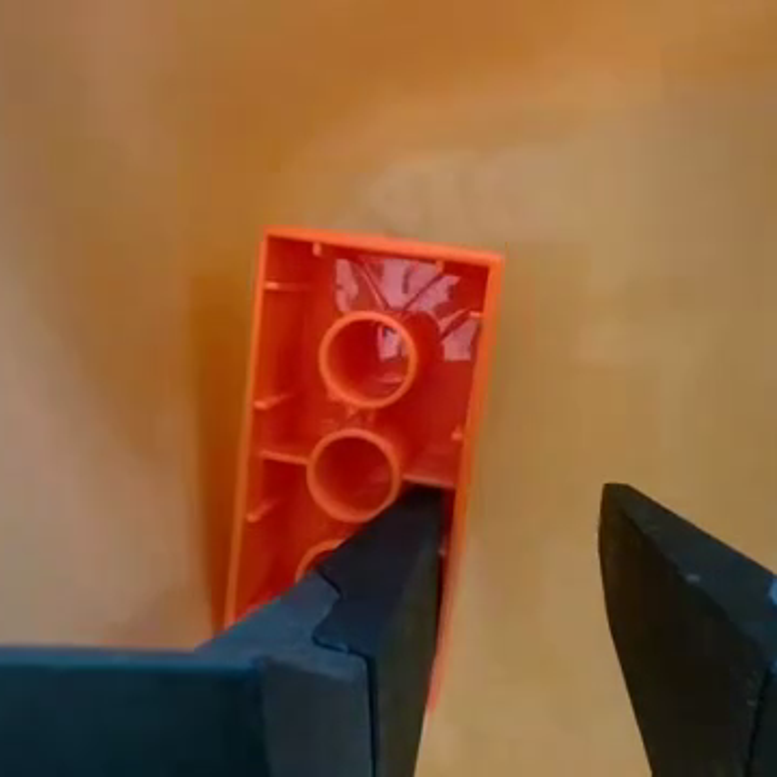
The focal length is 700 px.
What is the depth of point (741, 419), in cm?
13.3
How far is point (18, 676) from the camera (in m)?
0.04
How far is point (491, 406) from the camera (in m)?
0.14
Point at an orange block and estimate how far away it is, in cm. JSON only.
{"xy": [357, 409], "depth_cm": 10.2}
